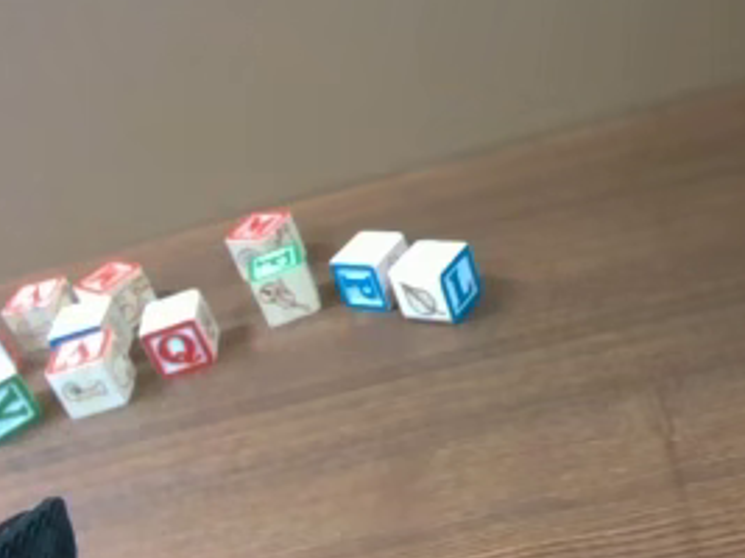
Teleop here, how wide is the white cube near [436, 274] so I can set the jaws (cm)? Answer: 4.3 cm.
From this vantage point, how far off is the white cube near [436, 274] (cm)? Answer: 43.6 cm.
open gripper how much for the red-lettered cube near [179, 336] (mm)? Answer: 37 mm.
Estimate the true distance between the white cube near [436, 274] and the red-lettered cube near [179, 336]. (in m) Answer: 0.140 m.
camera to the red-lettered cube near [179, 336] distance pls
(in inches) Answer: 18.2 in.
